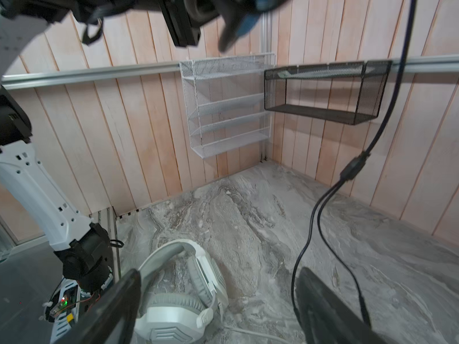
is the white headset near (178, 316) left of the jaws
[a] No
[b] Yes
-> b
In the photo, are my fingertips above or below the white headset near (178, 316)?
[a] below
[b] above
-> b
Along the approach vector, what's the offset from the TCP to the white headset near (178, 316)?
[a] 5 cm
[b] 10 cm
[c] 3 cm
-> b
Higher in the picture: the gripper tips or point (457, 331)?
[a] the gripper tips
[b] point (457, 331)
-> a
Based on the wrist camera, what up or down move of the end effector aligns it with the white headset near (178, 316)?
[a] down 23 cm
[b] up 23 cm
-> a
